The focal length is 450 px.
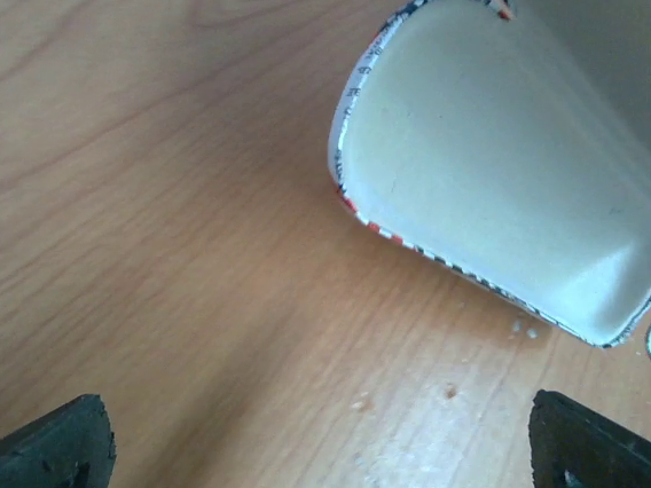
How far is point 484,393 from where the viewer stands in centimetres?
16.6

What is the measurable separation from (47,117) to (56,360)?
0.222 ft

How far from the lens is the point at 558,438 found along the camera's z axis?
0.081 m

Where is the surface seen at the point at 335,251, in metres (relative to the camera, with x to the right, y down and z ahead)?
(0.003, 0.003, 0.155)

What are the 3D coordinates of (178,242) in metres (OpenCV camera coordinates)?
(-0.043, 0.000, 0.131)

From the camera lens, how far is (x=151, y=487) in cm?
10.8

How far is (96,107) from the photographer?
0.132 m

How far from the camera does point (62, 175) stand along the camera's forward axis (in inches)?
4.77

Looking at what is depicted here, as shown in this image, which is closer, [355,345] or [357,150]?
[357,150]

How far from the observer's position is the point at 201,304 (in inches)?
5.04

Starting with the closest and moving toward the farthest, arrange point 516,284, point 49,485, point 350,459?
1. point 49,485
2. point 350,459
3. point 516,284

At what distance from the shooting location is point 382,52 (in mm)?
110

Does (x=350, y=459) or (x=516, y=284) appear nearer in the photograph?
(x=350, y=459)

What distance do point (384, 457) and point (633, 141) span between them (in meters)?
0.136

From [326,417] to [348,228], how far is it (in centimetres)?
6.4

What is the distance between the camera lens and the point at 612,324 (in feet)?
0.566

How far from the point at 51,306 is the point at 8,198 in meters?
0.031

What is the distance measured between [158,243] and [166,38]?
7.2cm

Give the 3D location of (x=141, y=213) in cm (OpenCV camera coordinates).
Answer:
(-5.3, -0.9, 12.8)

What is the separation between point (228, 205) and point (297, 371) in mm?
56

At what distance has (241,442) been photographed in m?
0.121

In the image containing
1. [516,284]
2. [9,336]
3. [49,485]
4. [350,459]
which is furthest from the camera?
[516,284]

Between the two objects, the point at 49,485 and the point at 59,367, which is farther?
the point at 59,367
